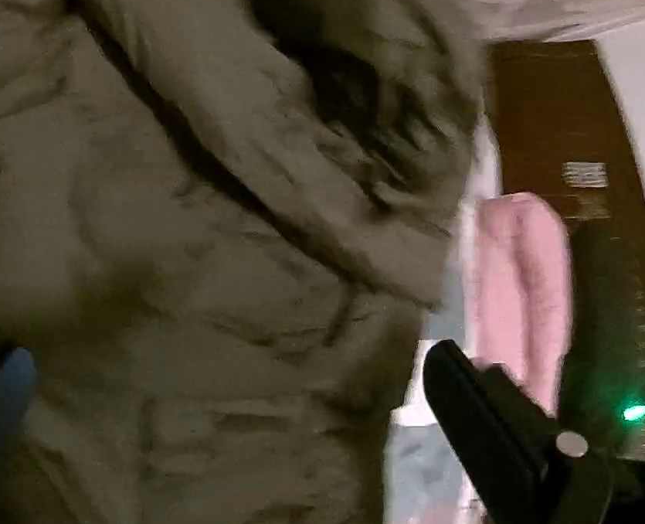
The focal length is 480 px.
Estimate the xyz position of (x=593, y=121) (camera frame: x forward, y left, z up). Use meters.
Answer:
(1.561, -1.070, 0.489)

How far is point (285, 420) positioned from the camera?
1.101 feet

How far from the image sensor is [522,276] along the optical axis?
1053 mm

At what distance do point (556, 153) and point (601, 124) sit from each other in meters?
0.246

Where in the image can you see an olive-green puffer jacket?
(87, 212)

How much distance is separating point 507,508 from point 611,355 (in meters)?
1.023

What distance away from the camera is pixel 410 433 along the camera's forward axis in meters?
0.619

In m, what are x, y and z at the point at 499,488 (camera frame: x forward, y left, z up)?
(0.082, -0.036, -0.044)

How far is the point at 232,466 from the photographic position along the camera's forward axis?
0.280 meters

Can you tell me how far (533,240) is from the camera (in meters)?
1.050

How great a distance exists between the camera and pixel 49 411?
17.2 centimetres

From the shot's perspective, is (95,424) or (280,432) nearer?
(95,424)

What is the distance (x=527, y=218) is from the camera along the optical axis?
1.073 meters

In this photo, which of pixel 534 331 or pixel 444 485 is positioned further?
pixel 534 331

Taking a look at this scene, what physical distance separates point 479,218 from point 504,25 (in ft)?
3.246

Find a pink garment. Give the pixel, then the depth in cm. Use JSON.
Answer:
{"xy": [521, 290], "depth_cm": 104.0}

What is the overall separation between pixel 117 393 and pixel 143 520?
0.246 feet

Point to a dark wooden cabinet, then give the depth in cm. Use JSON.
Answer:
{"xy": [568, 118], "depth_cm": 159.9}

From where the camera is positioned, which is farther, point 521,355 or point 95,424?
point 521,355

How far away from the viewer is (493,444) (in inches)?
3.36
